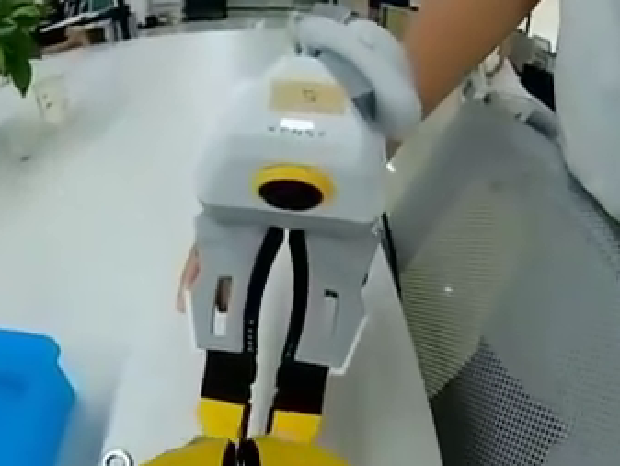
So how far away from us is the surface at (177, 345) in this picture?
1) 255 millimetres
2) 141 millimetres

1

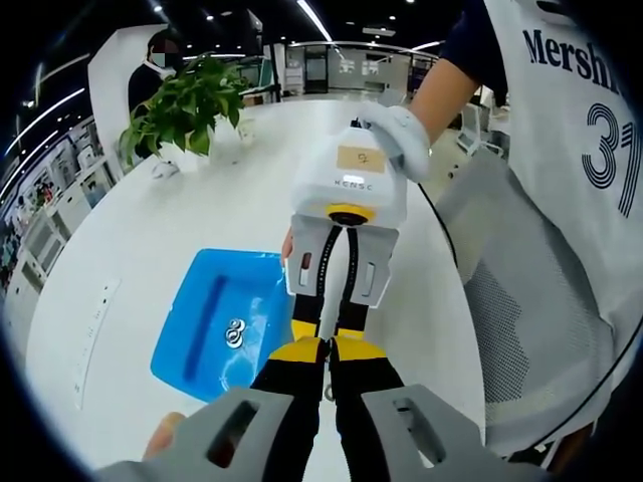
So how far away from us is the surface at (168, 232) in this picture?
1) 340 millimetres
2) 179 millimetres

1

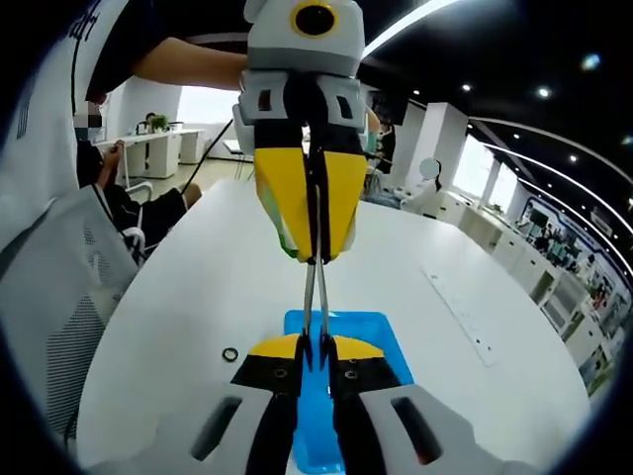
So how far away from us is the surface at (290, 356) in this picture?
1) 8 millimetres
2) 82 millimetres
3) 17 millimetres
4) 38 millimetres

2

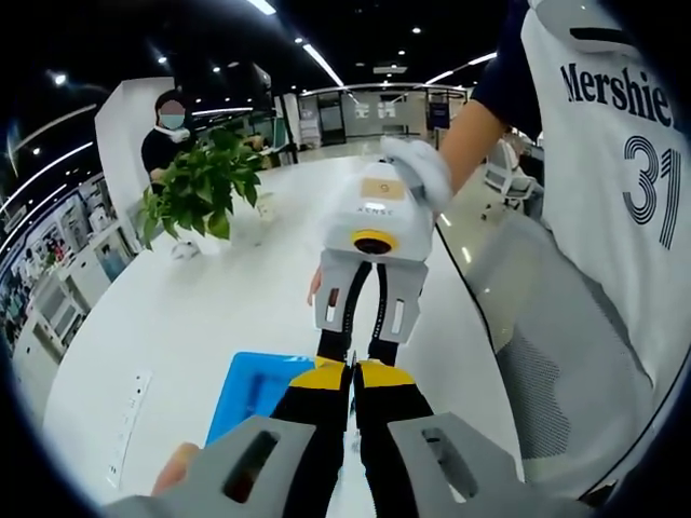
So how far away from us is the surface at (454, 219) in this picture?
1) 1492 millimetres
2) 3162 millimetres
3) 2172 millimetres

3

